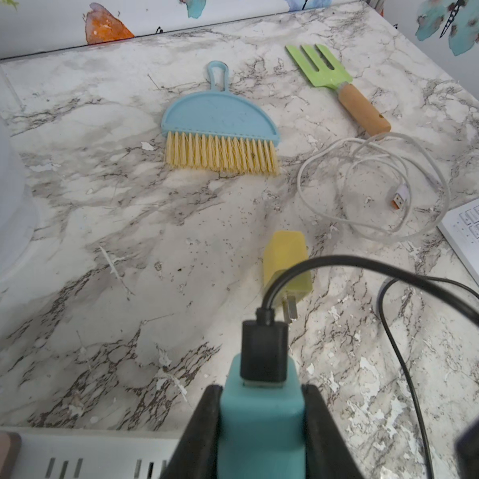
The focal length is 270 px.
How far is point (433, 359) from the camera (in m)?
0.233
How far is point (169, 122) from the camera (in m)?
0.269
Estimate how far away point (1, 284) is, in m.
0.184
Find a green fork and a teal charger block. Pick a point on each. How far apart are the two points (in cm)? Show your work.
Green fork: pixel (332, 77), depth ≈ 37.3 cm
Teal charger block: pixel (260, 448), depth ≈ 6.6 cm
Offset across the image ≈ 28.4 cm
Depth offset = 37.3 − 6.6 = 30.7 cm
Total distance = √(offset across the image² + depth offset²) = √(28.4² + 30.7²) = 41.8 cm
